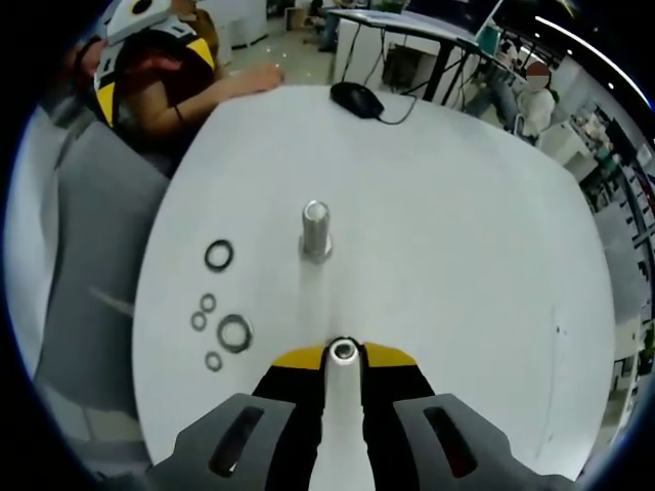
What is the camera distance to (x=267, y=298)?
18.9 centimetres

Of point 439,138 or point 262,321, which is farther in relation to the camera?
point 439,138

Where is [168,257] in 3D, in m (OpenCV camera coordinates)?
(-0.191, 0.009, 0.194)

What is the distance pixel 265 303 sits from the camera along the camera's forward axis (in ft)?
0.612

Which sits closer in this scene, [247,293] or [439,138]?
[247,293]

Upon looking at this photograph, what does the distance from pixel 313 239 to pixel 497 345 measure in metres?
0.237

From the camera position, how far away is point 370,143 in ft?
0.921

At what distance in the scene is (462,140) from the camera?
0.318 m

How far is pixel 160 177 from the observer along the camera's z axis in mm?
233

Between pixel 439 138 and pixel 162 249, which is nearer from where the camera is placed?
pixel 162 249

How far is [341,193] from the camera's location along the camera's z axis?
0.786 ft

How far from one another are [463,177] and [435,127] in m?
0.126

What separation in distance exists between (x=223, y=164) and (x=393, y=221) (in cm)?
23.2

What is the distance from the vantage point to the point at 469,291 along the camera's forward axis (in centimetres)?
20.5

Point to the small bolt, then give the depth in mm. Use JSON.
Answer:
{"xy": [344, 351], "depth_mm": 124}

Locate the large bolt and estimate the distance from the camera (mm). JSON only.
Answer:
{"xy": [315, 231], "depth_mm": 161}

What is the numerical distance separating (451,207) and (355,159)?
0.140 meters

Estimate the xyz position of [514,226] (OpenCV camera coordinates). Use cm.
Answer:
(27.5, -3.5, 25.0)

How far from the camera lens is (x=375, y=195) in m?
0.243
